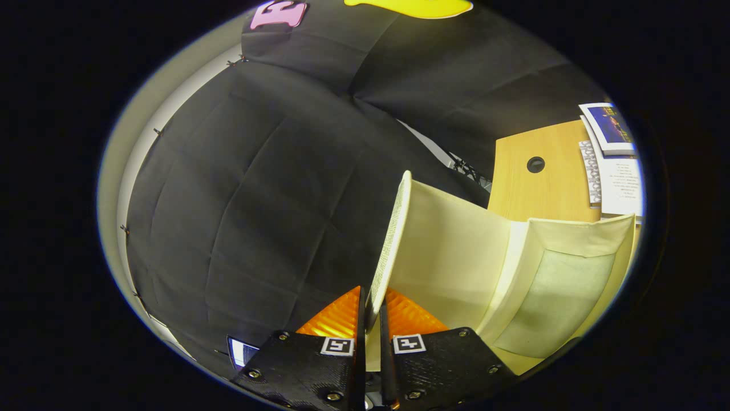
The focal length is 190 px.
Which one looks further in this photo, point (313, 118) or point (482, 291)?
point (313, 118)

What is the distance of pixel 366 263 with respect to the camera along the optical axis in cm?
69.2

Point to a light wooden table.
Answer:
(542, 188)

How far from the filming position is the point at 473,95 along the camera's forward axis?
0.397 m

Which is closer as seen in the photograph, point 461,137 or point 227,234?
point 227,234

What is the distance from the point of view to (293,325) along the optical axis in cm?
59.1

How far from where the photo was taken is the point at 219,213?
50.3 centimetres

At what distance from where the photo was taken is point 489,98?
36.9 centimetres

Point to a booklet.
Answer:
[613, 149]

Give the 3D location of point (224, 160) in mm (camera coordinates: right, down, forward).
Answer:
(-540, -220, 502)

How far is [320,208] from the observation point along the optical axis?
2.076ft

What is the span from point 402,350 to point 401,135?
2.633ft

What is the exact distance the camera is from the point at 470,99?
0.418 metres

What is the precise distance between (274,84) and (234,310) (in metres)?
1.101

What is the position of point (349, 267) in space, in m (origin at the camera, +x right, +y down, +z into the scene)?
(-0.083, 0.235, 0.670)

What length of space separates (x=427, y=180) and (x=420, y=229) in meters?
0.658

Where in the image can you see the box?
(556, 297)

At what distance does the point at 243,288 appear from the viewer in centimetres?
52.9

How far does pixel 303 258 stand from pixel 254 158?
449 mm

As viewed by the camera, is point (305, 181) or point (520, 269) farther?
point (305, 181)
